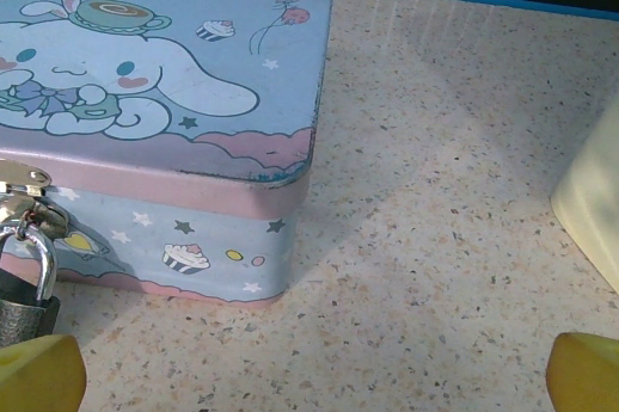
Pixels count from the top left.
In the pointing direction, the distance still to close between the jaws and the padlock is 1.8 inches.
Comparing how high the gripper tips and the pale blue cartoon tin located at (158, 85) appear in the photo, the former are lower.
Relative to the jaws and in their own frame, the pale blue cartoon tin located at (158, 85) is 2.0 inches left, 1.3 inches up and 3.3 inches forward.
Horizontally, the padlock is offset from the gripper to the left.
